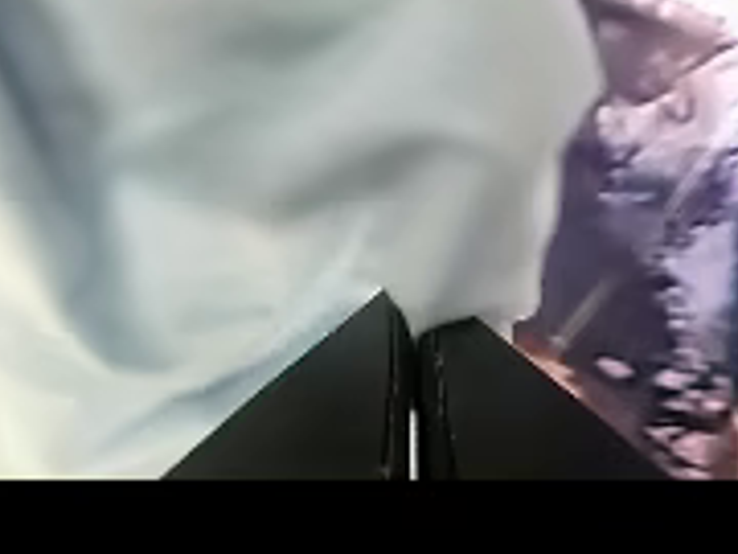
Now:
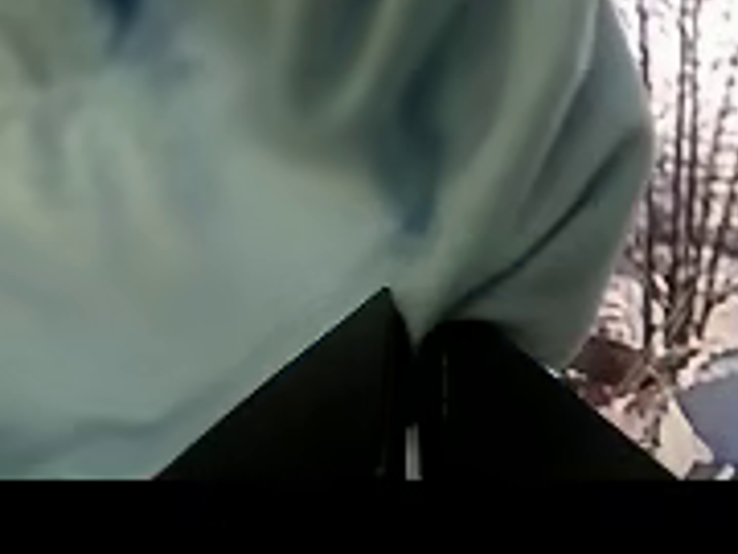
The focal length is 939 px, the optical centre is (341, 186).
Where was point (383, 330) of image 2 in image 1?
on the gripper
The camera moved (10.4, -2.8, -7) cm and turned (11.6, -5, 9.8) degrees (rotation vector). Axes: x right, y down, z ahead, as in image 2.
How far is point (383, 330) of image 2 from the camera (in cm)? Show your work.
In image 1: it moves with the camera, so can't triangulate
Depth ≈ 14.1 cm
